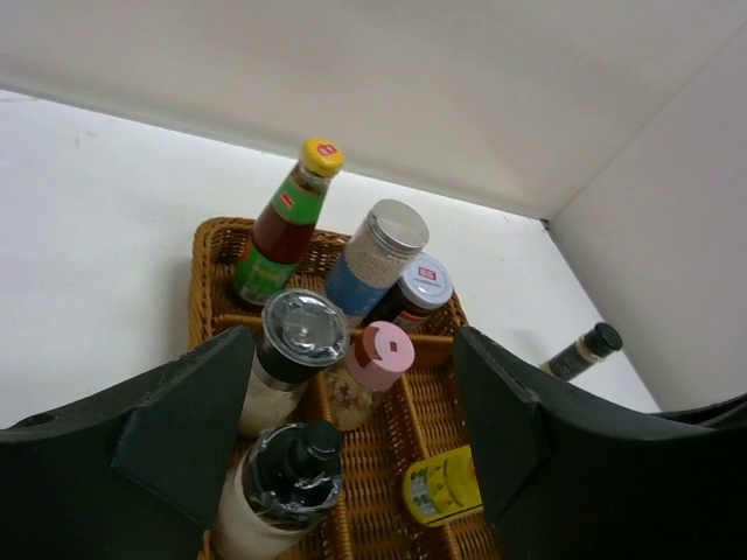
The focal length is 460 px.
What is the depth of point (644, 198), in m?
0.806
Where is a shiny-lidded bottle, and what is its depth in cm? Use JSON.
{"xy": [284, 487], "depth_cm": 25.2}
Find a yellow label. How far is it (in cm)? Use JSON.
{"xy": [441, 490], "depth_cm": 32.2}
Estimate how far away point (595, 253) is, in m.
0.878
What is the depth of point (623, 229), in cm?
83.3
